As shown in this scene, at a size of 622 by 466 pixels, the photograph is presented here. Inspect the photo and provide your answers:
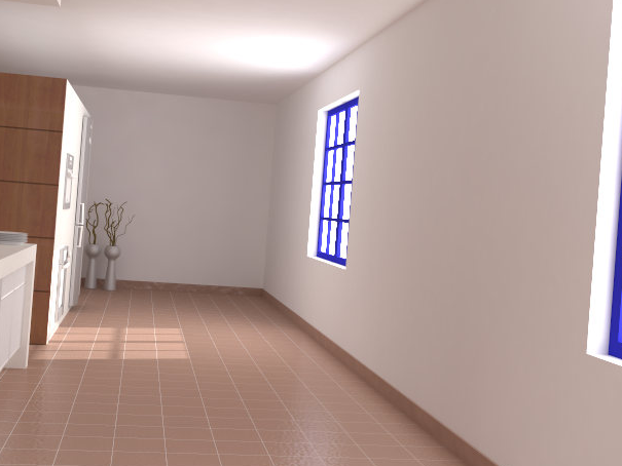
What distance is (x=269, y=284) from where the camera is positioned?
11267mm

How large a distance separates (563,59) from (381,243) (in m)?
2.72

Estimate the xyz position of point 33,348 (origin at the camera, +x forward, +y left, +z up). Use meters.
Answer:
(6.64, 2.02, -0.84)

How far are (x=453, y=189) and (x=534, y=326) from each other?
1.25m

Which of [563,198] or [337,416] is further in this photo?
[337,416]

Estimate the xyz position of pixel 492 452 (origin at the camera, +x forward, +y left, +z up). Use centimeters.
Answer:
(410, -81, -98)

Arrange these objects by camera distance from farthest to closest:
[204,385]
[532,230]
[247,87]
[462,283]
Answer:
1. [247,87]
2. [204,385]
3. [462,283]
4. [532,230]

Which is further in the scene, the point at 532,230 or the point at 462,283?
the point at 462,283

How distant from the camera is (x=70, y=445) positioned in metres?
4.17

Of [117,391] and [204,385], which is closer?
[117,391]

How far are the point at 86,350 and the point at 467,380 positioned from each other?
10.8ft

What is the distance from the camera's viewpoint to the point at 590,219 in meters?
3.35

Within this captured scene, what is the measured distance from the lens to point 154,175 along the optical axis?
1157cm

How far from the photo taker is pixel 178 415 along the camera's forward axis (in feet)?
16.2

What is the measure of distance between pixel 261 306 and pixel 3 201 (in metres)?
4.39

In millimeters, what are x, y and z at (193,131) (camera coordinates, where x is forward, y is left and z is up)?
(11637, 1501, 1297)

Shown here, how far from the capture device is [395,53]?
621 cm

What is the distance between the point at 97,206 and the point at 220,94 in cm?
211

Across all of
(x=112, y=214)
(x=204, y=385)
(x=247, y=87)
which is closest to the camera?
(x=204, y=385)

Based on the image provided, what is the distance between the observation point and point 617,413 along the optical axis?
10.1 feet

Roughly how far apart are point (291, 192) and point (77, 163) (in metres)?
2.54

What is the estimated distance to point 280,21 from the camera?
21.4 feet

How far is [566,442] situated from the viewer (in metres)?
3.42
